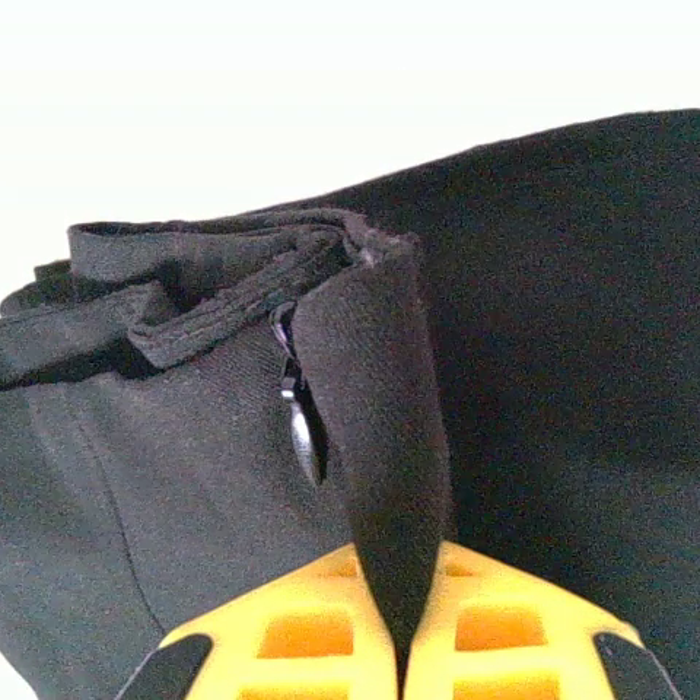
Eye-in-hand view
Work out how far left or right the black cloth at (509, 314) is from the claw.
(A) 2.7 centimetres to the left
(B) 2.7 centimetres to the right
B

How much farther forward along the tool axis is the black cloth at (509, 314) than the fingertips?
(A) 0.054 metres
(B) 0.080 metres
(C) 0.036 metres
A

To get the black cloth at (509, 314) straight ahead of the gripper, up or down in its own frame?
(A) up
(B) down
A

